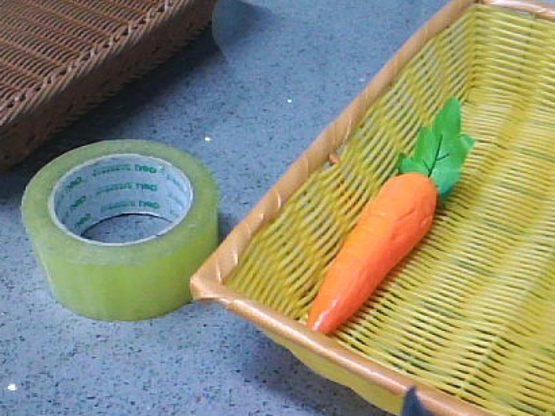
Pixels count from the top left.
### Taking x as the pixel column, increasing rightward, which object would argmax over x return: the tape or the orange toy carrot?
the orange toy carrot

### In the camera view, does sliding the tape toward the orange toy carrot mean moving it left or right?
right

